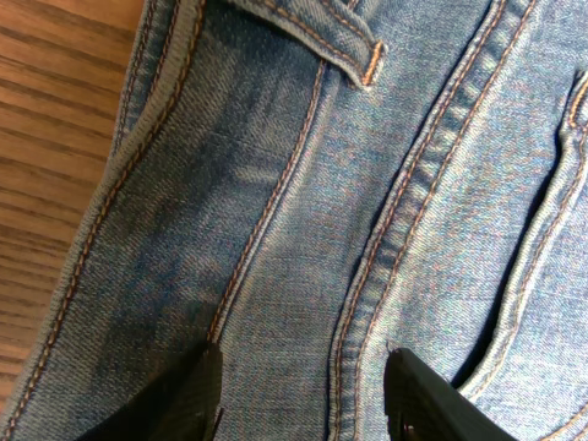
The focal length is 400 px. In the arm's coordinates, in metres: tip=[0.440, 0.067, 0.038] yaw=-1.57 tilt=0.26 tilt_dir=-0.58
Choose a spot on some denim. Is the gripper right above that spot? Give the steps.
Denim: at (401, 173)
Where the gripper would land: (291, 312)
Error right in the image ≈ 0.034 m
Error up in the image ≈ 0.041 m
Image right, in the arm's axes = (cos(yaw), sin(yaw)) = (cos(-1.57), sin(-1.57)) = (0.001, -1.000)
Image up, in the arm's axes = (-sin(yaw), cos(yaw)) = (1.000, 0.001)
Move = error right × image right + error up × image up = 0.034 × (0.001, -1.000) + 0.041 × (1.000, 0.001) = (0.041, -0.034) m
Target = tip + move = (0.440, 0.067) + (0.041, -0.034) = (0.481, 0.033) m
Distance to move = √(0.041² + (-0.034)²) = 0.053 m
Lined up (within 0.02 m)? 0.053 ≥ 0.02, so no
